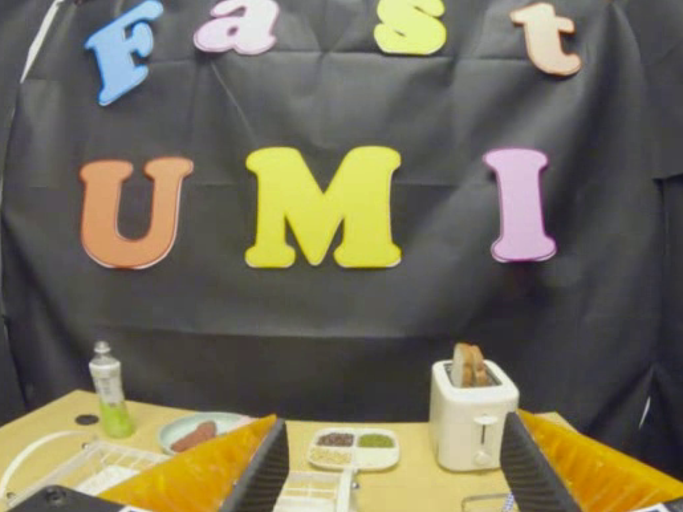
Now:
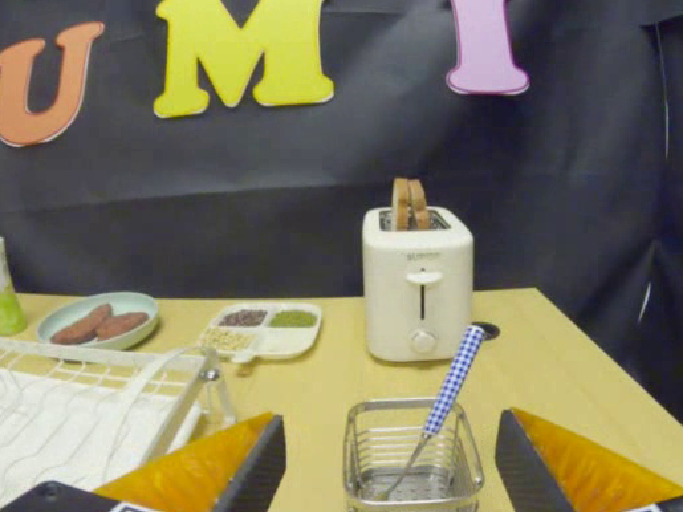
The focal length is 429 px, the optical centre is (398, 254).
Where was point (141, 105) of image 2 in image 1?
[233, 252]
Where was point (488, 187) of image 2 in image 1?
[520, 334]
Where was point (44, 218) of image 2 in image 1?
[136, 335]
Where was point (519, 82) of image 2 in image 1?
[547, 249]
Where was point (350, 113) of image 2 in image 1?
[413, 276]
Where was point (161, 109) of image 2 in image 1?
[252, 259]
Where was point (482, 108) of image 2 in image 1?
[516, 267]
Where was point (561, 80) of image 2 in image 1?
[581, 239]
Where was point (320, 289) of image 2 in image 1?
[390, 417]
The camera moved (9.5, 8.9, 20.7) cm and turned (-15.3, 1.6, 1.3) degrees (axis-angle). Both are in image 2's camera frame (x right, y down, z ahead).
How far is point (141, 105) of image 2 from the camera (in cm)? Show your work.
Same point in image 1: (233, 252)
Lens distortion: too large to triangulate
Depth ≈ 65.8 cm
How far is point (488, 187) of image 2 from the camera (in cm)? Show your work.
Same point in image 1: (520, 334)
Lens distortion: too large to triangulate
Depth ≈ 79.0 cm
